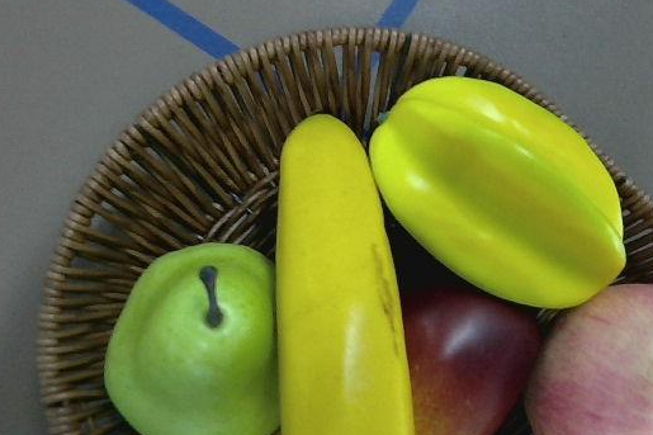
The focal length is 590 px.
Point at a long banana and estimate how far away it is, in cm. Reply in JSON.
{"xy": [346, 406], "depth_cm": 15.9}
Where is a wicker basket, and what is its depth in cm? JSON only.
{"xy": [185, 178], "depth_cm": 23.3}
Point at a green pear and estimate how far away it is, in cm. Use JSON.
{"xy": [192, 355], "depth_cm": 17.6}
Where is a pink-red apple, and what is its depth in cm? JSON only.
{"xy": [642, 397], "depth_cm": 18.7}
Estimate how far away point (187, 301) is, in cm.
17.9
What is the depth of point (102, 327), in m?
0.221
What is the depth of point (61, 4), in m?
0.251
